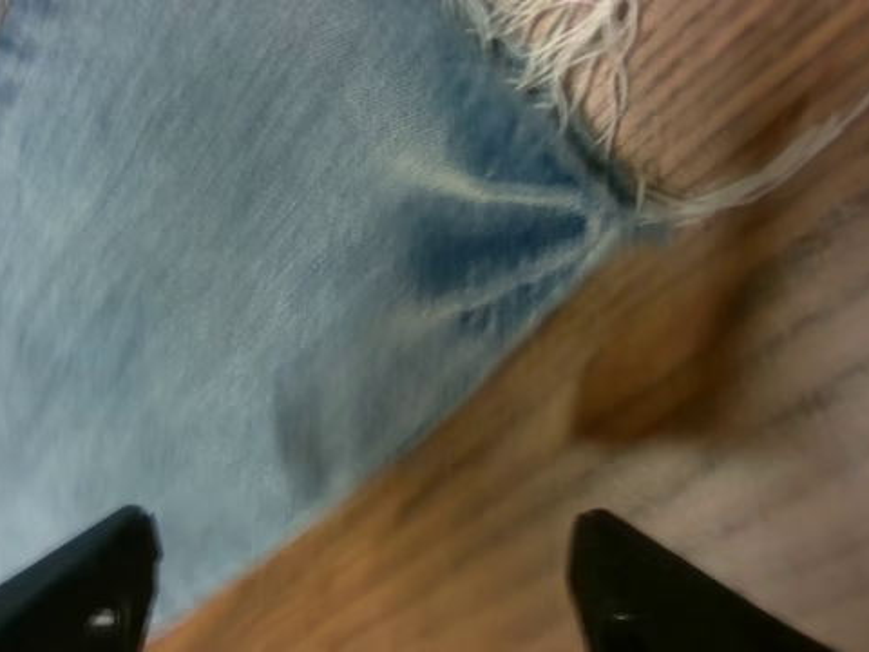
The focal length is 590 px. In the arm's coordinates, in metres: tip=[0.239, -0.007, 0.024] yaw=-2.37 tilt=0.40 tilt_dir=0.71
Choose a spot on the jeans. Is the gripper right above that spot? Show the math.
Jeans: at (229, 220)
Spot straight below the gripper: (425, 431)
Offset right in the image: about -0.046 m
Offset up in the image: about 0.040 m
Image right, in the arm's axes = (cos(yaw), sin(yaw)) = (cos(-2.37), sin(-2.37)) = (-0.717, -0.697)
Image up, in the arm's axes = (-sin(yaw), cos(yaw)) = (0.697, -0.717)
Move = offset right * image right + offset up * image up = -0.046 * (-0.717, -0.697) + 0.040 * (0.697, -0.717) = (0.061, 0.003) m
Target = tip + move = (0.239, -0.007) + (0.061, 0.003) = (0.300, -0.004) m
Length of the move = sqrt(0.061^2 + 0.003^2) = 0.061 m
Lined up (within 0.02 m)? 0.061 >= 0.02, so no
